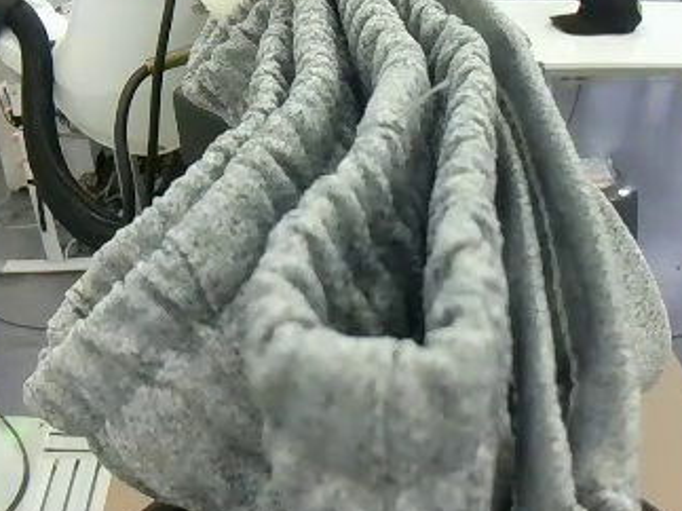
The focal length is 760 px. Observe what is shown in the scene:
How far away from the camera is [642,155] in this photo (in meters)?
3.051

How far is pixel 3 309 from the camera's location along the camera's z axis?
2414mm

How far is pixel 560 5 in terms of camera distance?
2.024 meters

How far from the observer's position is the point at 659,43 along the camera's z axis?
177.3 centimetres

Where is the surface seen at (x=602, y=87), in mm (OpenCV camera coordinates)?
(1359, -866, 3757)

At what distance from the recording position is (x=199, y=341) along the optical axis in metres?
0.087

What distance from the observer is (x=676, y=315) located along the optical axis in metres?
2.153

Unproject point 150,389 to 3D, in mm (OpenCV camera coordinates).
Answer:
(-22, 16, 88)

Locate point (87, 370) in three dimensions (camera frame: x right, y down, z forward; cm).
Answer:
(-3.1, 1.4, 8.9)

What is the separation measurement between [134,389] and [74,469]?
2.929ft

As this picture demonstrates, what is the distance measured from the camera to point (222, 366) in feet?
0.284

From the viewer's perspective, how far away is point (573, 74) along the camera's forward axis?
1.647 metres

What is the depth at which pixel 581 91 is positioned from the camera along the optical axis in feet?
12.031
